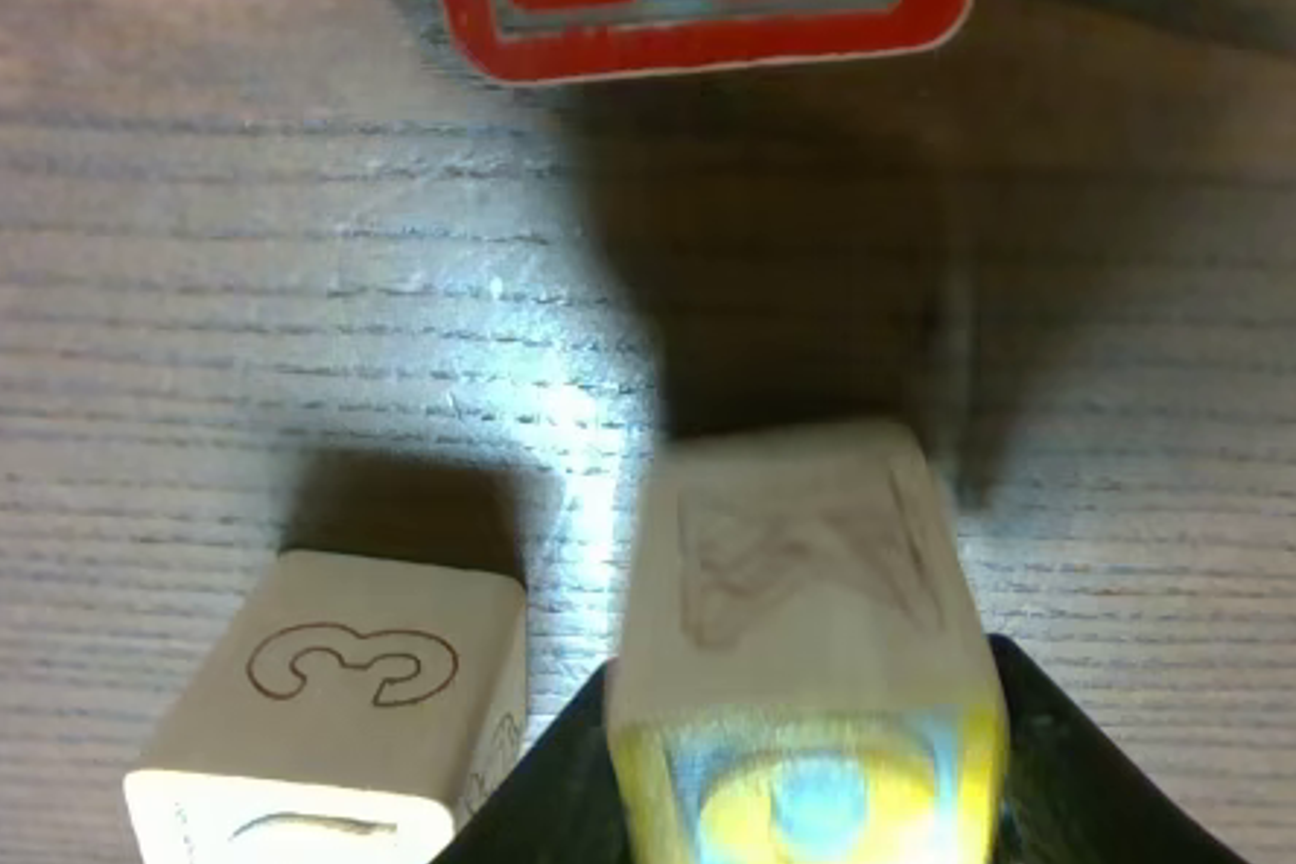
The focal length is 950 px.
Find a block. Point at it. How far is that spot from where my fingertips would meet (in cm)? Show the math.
Where the fingertips would meet: at (782, 730), depth ≈ 9.5 cm
Block: at (804, 699), depth ≈ 7.3 cm
Ahead = object depth - fingertip depth = 7.3 - 9.5 = -2.2 cm
Right of the fingertips ≈ 0.2 cm
Down from the fingertips ≈ -1.1 cm
Total distance = √(ahead² + right² + down²) = √((-2.2)² + 0.2² + (-1.1)²) = 2.5 cm
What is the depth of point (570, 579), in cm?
11.1
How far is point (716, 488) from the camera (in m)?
0.092
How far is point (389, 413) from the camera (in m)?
0.100
